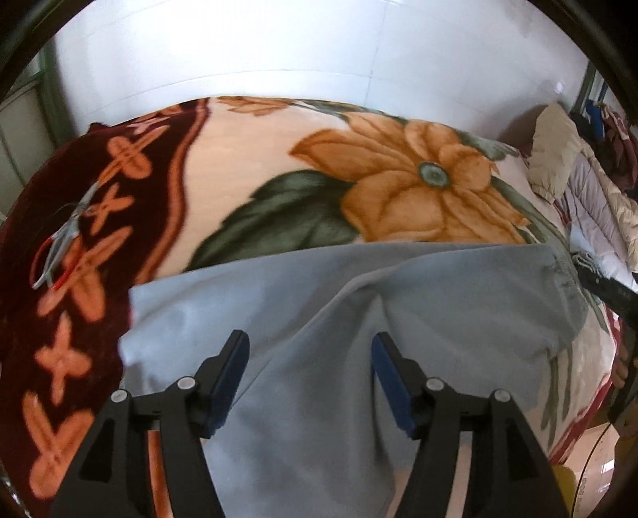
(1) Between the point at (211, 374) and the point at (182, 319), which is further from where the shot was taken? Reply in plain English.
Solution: Looks like the point at (182, 319).
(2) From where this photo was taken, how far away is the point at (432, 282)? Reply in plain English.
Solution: The camera is 0.236 m from the point at (432, 282).
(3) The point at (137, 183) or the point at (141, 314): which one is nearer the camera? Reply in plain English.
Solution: The point at (141, 314) sits closer.
